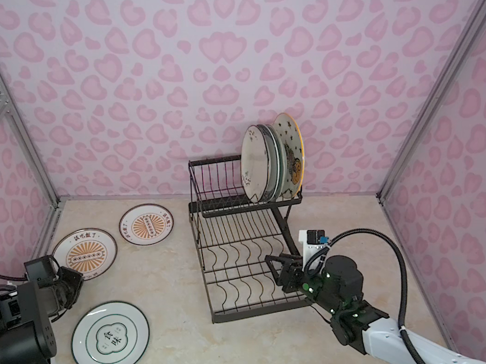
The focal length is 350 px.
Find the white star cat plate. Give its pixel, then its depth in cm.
(288, 126), 87.7 cm
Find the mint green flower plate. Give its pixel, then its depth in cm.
(282, 186), 83.6 cm
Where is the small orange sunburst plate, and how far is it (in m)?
(143, 223), 1.152 m
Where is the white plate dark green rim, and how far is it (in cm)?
(272, 144), 80.9 cm
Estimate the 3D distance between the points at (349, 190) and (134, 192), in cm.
78.3
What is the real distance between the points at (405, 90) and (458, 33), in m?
0.161
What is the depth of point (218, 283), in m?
0.982
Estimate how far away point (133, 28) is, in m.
0.853
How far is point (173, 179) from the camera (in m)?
1.209
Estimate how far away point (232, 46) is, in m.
0.887
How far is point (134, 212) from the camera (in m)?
1.169
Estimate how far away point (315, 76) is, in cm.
94.2
